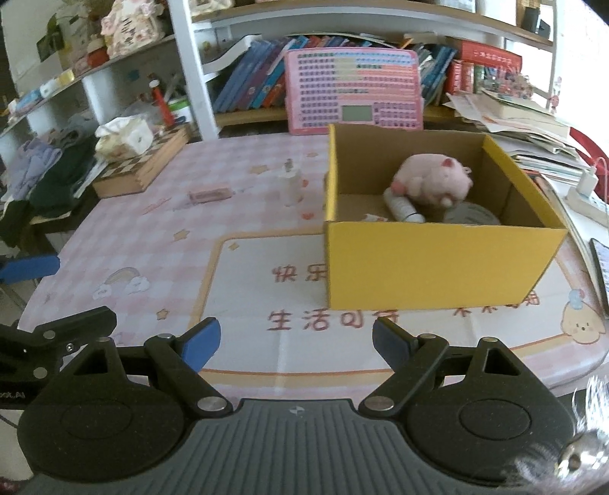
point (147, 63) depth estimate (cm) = 75.4
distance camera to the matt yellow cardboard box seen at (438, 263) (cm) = 22.2
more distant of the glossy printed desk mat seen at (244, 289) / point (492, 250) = glossy printed desk mat seen at (244, 289)
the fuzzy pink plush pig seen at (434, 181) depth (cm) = 30.0
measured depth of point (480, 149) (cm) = 33.2
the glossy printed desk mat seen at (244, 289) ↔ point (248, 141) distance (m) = 0.437
